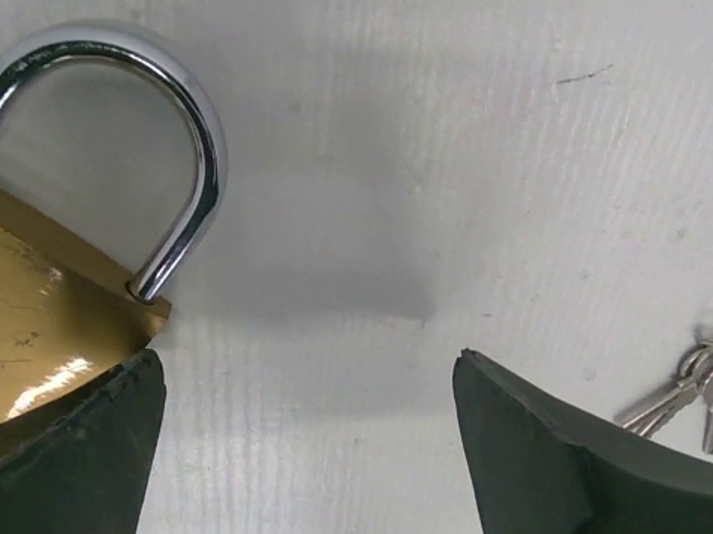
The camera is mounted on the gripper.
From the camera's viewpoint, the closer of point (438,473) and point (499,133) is point (499,133).
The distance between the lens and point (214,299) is 6.0 inches.
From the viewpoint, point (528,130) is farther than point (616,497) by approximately 3.0 inches.
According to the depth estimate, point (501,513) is 4.5 inches from the camera.
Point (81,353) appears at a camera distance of 5.3 inches.
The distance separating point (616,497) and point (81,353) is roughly 4.5 inches.
